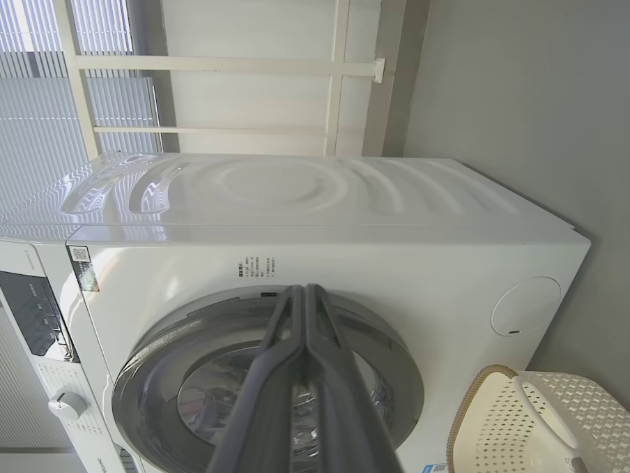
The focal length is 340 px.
How far away from the viewer does point (33, 182) sit? Roughly is fine. Tell me briefly. The camera is separated from point (33, 182) by 117 cm.
What is the distance between the camera and point (208, 32)? Roughly is fine. Tell me briefly. Point (208, 32) has a depth from the camera of 98 cm.
Are the camera and point (99, 363) separated by more than 20 cm? yes
please estimate depth for point (321, 54)
Roughly is fine. Tell me briefly. The camera is separated from point (321, 54) by 105 cm.
what's the gap in depth from point (134, 324) to point (120, 116)
Roughly is fine. Tell me briefly. Taking point (134, 324) as the reference, point (120, 116) is farther away by 67 cm.
From the camera, how far is point (54, 241)? Roughly is fine. Tell me briefly. Looking through the camera, point (54, 241) is about 35 cm away.
